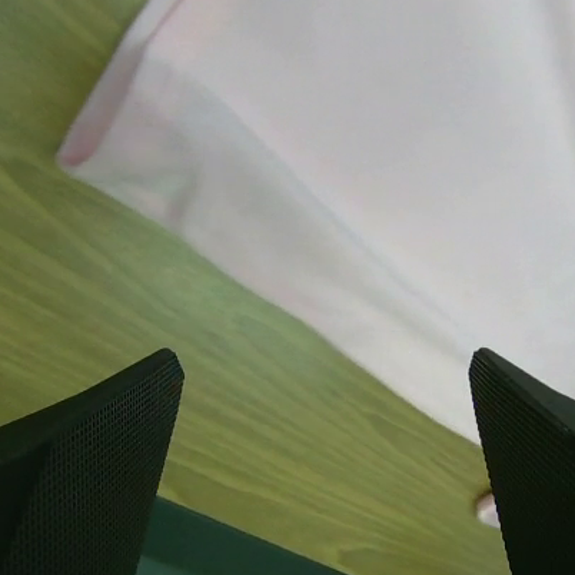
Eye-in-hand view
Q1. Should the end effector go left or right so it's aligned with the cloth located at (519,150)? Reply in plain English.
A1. Relative to my fingers, the cloth located at (519,150) is on my right.

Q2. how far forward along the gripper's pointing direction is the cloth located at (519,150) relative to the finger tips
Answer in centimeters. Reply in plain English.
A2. The along-axis distance from the fingertips to the cloth located at (519,150) works out to 16.3 centimeters.

